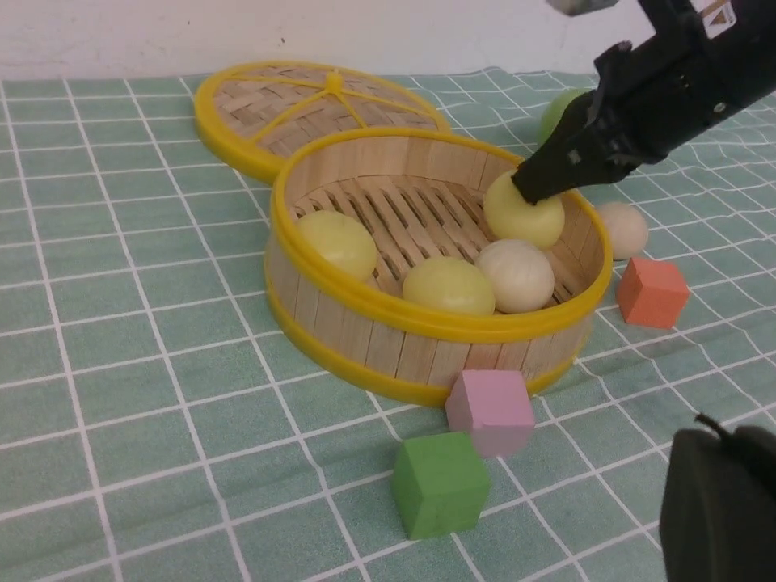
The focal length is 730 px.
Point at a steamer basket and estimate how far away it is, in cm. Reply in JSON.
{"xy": [405, 179], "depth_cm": 55.3}
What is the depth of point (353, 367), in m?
0.408
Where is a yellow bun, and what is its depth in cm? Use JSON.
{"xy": [520, 221], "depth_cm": 49.6}
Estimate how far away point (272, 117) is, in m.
0.591
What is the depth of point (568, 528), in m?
0.367
